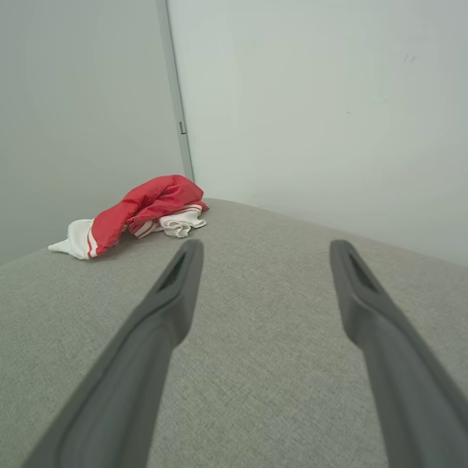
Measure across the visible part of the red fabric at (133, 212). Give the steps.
Real size ≈ 19.2 cm
Edge pixels: (90, 231), (197, 186)
Size in the image = √((197 − 90)² + (231 − 186)²) = 116 px
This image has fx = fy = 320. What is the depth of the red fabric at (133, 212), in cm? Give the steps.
Depth = focal length × real size / size in the image = 320 × 19.2 / 116 = 53.0 cm
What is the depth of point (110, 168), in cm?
84.5
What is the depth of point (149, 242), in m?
0.48
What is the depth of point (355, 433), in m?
0.21
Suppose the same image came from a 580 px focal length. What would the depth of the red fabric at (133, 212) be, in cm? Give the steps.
Depth = focal length × real size / size in the image = 580 × 19.2 / 116 = 96.0 cm
